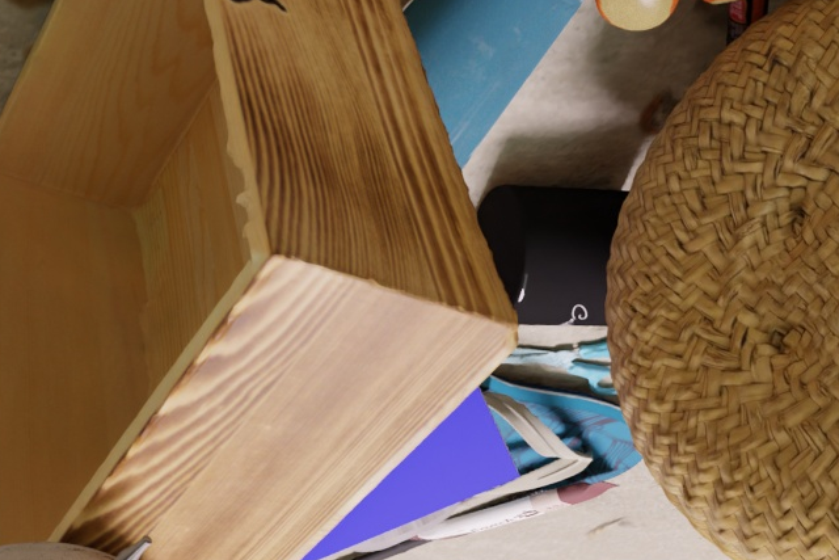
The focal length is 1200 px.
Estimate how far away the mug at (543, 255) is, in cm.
70.4
